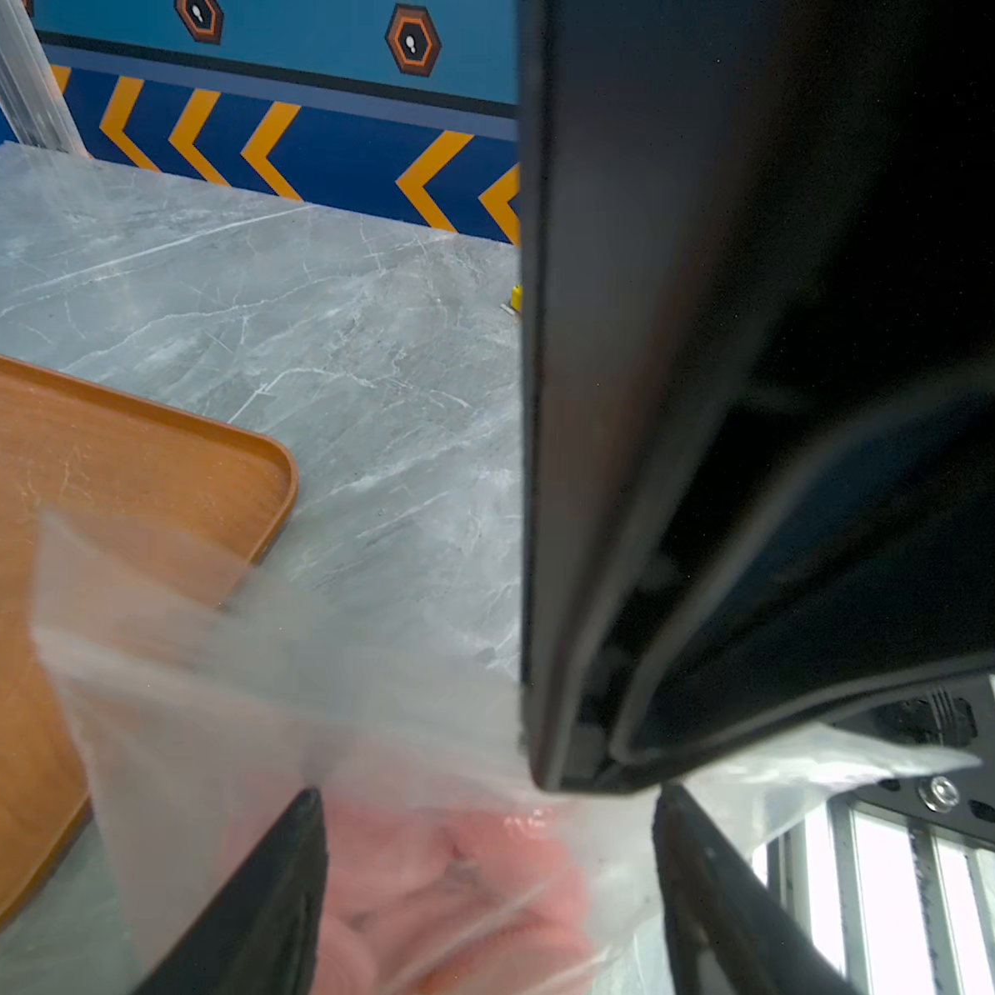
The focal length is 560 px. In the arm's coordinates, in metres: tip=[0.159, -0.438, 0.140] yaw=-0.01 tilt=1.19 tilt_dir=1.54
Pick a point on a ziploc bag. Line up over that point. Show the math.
Ziploc bag: at (432, 904)
Where the gripper would land: (476, 910)
Error right in the picture ≈ -0.014 m
Error up in the picture ≈ 0.002 m
Picture right, in the arm's axes = (cos(yaw), sin(yaw)) = (cos(-0.01), sin(-0.01)) = (1.000, -0.010)
Picture up, in the arm's axes = (-sin(yaw), cos(yaw)) = (0.010, 1.000)
Move = error right × picture right + error up × picture up = -0.014 × (1.000, -0.010) + 0.002 × (0.010, 1.000) = (-0.014, 0.002) m
Target = tip + move = (0.159, -0.438) + (-0.014, 0.002) = (0.145, -0.436) m
Distance to move = √((-0.014)² + 0.002²) = 0.014 m
Lined up already (within 0.02 m)? 0.014 < 0.02, so yes
